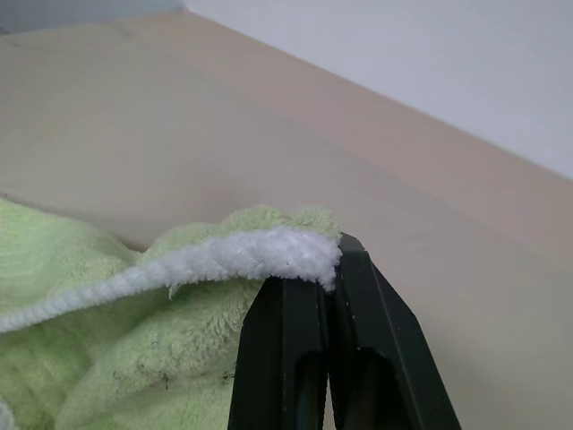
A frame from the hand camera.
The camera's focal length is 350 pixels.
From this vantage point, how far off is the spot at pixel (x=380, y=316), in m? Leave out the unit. 0.064
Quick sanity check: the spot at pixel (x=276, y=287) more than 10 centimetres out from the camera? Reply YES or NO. NO.
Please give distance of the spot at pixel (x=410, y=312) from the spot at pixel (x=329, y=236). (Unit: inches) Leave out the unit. 0.9
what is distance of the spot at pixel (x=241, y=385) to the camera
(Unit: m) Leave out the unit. 0.058
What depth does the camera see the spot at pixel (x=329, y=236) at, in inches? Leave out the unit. 3.0
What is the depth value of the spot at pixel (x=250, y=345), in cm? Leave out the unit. 6.1
